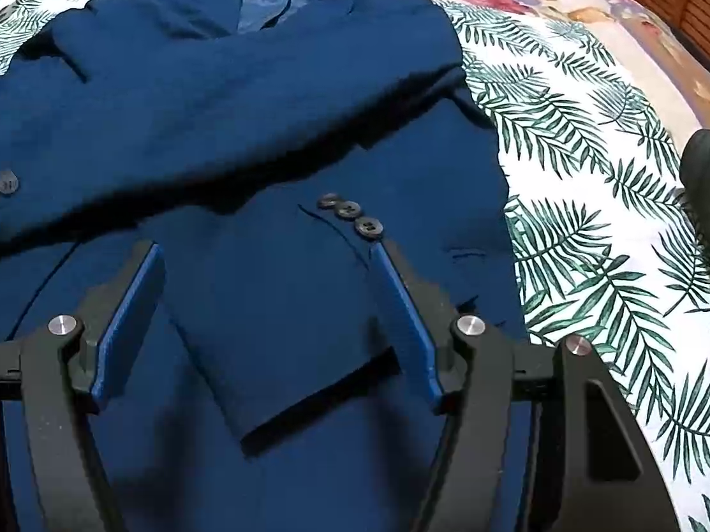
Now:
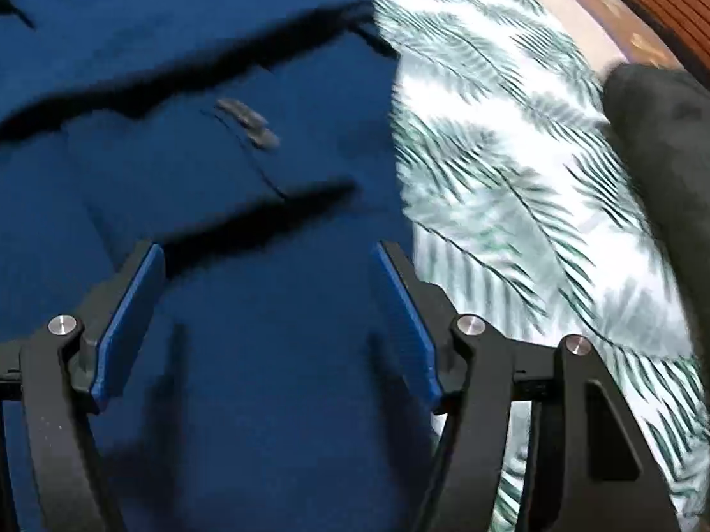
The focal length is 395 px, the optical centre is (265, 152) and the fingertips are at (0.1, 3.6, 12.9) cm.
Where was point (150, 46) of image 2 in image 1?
[221, 109]
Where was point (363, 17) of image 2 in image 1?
[456, 82]
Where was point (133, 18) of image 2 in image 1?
[197, 73]
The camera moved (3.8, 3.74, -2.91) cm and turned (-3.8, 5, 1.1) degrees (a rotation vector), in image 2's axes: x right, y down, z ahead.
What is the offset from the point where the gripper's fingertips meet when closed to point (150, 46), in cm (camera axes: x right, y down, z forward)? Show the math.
Match in image 1: (221, 109)
Lens distortion: too large to triangulate
Depth by eye ≈ 25.7 cm
Right of the camera ≈ -7.9 cm
Down from the camera ≈ -7.4 cm
Offset = (right, down, depth) - fingertips = (-7.9, -7.4, 25.7) - (0.1, 3.6, 12.9) = (-8.0, -11.0, 12.8) cm
Between the fingers? no
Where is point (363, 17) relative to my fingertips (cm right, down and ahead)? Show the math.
Match in image 1: (456, 82)
Lens distortion: too large to triangulate
Depth by eye ≈ 31.4 cm
Right of the camera ≈ 8.3 cm
Down from the camera ≈ -11.5 cm
Offset = (right, down, depth) - fingertips = (8.3, -11.5, 31.4) - (0.1, 3.6, 12.9) = (8.2, -15.1, 18.5) cm
Between the fingers? no
